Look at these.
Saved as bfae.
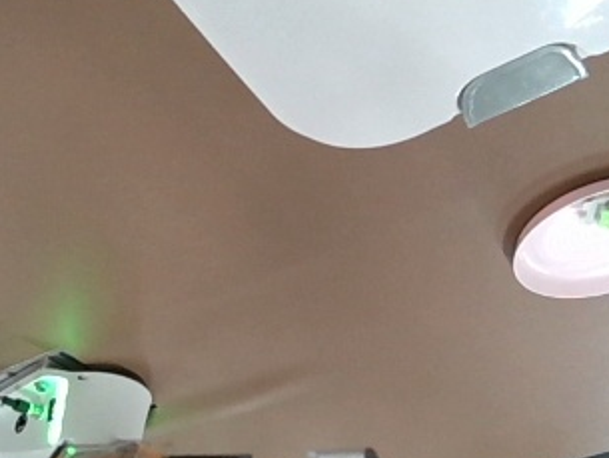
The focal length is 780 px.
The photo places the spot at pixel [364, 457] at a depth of 14.5 centimetres.
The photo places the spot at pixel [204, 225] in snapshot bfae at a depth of 71.3 centimetres.
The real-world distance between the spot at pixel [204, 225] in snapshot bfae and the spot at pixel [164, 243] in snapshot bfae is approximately 4.5 centimetres.
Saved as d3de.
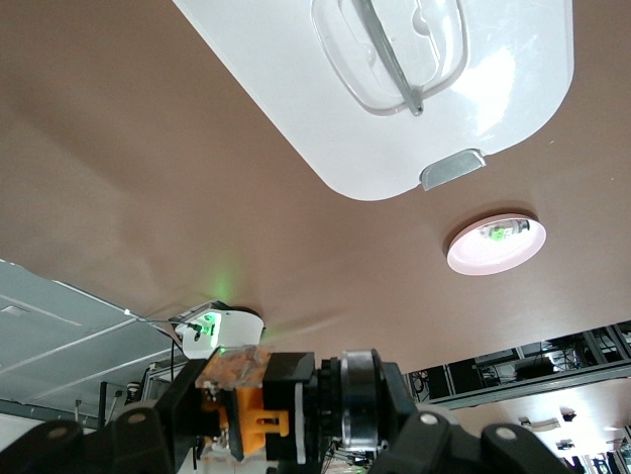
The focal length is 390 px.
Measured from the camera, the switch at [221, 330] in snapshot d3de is 89.7 centimetres away.
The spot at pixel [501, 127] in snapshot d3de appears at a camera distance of 35.6 centimetres.
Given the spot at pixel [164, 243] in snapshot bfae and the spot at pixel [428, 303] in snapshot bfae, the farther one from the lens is the spot at pixel [428, 303] in snapshot bfae.
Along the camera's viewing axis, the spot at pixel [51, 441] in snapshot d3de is 9.8 centimetres out.
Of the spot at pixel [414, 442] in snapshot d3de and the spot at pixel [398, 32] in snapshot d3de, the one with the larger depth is the spot at pixel [398, 32] in snapshot d3de.
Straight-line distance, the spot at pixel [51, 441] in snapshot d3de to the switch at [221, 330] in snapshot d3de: 82.9 centimetres.
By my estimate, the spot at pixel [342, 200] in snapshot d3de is 64.5 centimetres from the camera.
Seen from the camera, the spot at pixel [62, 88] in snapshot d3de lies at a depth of 46.4 centimetres.
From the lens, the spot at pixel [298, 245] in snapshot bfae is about 75.2 centimetres away.
